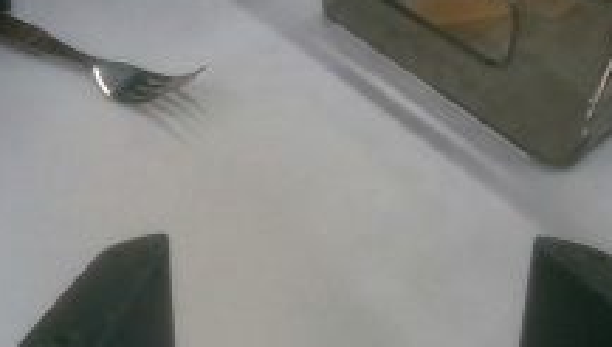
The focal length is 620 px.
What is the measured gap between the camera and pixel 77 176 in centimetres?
25.9

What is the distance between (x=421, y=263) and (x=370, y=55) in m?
0.119

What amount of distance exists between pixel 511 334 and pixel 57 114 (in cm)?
21.8

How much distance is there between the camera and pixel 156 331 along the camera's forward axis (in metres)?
0.088

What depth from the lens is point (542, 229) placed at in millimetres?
226

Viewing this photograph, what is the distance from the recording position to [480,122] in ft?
0.869

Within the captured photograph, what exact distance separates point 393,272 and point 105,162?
132mm

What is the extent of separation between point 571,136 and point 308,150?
10.1 centimetres

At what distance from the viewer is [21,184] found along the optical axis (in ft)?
0.846

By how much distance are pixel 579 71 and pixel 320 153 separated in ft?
0.333

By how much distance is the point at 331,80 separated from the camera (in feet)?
0.948

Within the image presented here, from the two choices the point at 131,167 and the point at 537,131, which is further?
the point at 131,167

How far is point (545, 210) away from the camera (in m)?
0.232

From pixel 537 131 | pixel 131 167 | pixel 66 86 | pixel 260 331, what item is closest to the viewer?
pixel 260 331

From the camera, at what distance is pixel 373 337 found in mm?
202

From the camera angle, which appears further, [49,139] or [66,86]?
[66,86]

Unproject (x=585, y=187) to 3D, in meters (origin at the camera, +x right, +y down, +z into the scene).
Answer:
(0.107, 0.006, 0.238)

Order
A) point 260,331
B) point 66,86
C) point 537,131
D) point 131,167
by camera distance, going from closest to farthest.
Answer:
point 260,331
point 537,131
point 131,167
point 66,86

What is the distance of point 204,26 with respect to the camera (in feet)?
1.060

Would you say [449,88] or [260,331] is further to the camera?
[449,88]

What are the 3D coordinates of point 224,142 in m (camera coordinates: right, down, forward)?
(-0.035, -0.013, 0.267)

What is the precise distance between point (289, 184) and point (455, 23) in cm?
9.0

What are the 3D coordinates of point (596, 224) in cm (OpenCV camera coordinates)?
(10.7, 1.9, 22.6)
